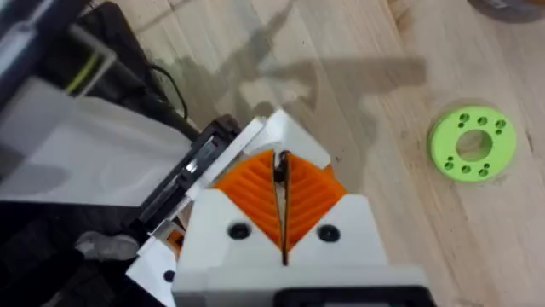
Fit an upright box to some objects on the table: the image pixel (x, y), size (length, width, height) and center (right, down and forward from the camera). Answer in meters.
green plastic ring: [495, 154], [0.089, 0.083, 0.021], [0.224, -0.012, 0.355] m

